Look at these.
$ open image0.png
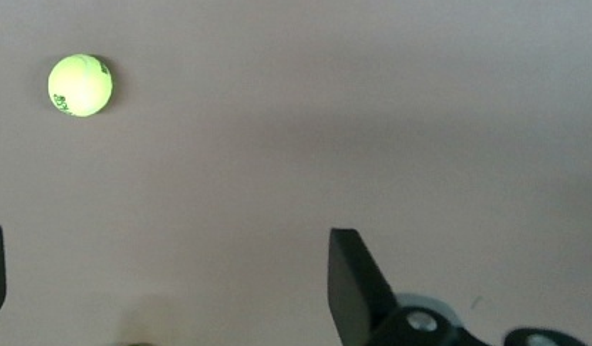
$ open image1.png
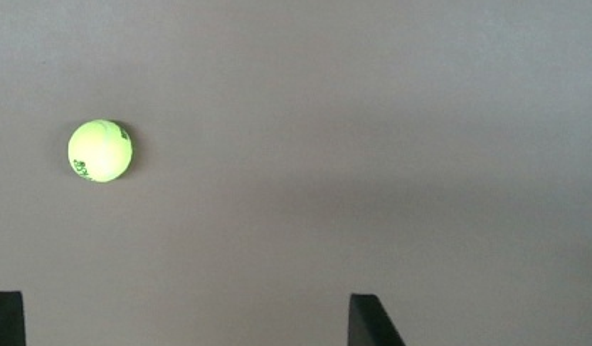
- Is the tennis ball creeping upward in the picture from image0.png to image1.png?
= no
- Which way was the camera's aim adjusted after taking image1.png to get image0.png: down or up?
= down
